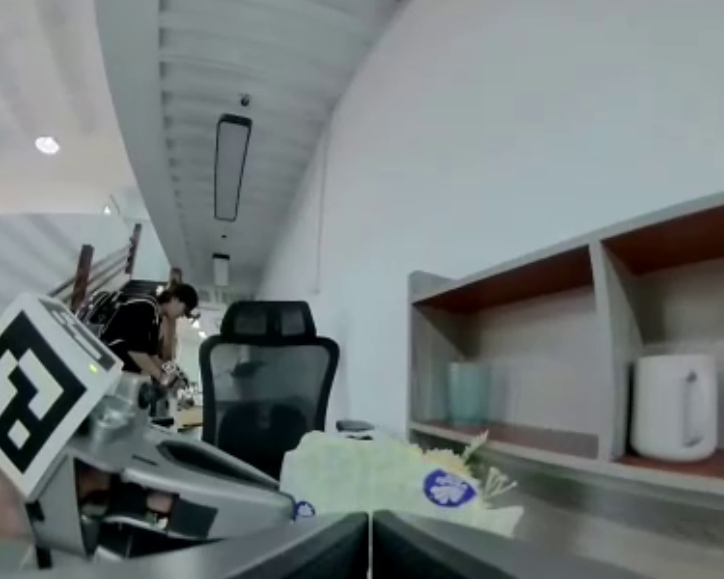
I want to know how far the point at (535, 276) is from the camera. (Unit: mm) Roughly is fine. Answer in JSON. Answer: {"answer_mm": 346}
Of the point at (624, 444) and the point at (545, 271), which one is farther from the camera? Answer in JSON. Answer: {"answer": "point at (545, 271)"}
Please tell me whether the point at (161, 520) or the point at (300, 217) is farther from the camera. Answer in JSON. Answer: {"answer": "point at (300, 217)"}
